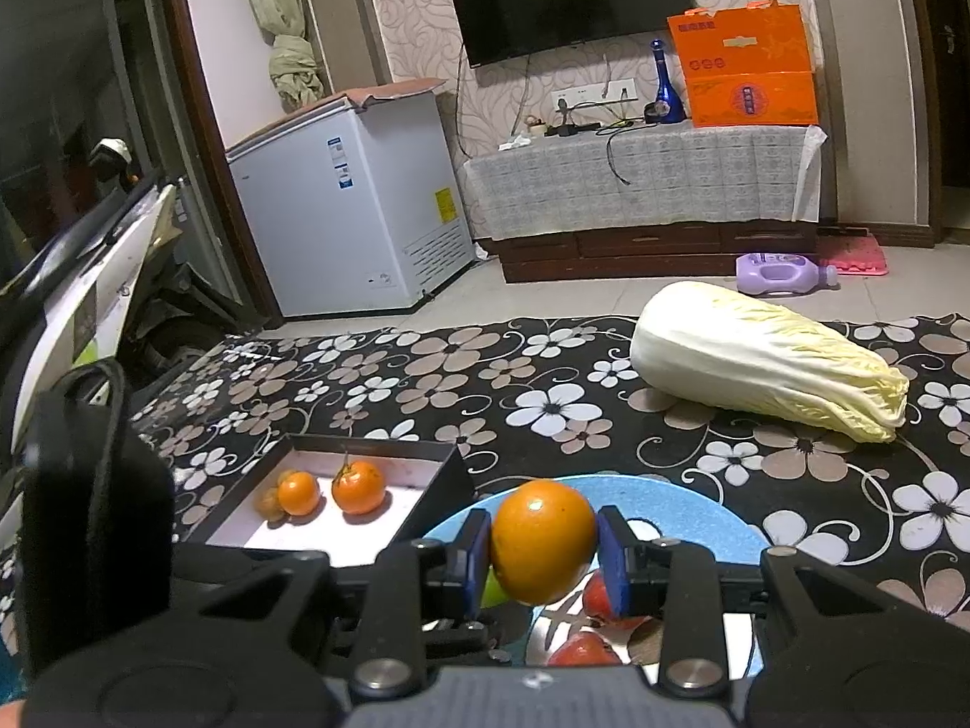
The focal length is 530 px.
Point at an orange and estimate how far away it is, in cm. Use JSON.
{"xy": [541, 527], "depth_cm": 13.1}
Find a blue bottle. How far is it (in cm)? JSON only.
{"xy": [668, 97], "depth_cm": 164.4}
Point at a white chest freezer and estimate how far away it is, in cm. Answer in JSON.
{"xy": [351, 200], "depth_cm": 180.4}
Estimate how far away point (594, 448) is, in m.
0.38
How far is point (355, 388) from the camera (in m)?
0.55
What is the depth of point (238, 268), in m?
2.18
